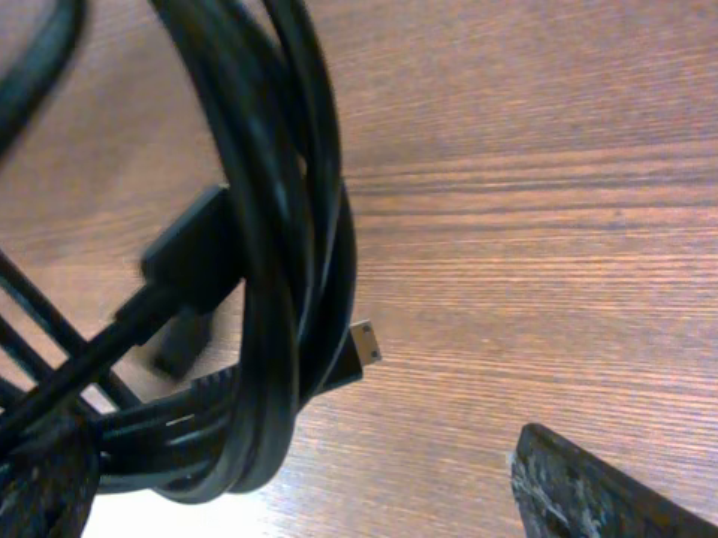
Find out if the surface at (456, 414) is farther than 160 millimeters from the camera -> yes
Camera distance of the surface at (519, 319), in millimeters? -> roughly 232 millimeters
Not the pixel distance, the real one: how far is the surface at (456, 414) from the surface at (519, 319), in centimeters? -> roughly 5.4 centimeters
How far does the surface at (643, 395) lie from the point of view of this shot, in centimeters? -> roughly 21.0 centimeters
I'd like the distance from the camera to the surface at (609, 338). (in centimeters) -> roughly 21.8 centimeters
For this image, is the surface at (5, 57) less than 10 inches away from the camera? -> no
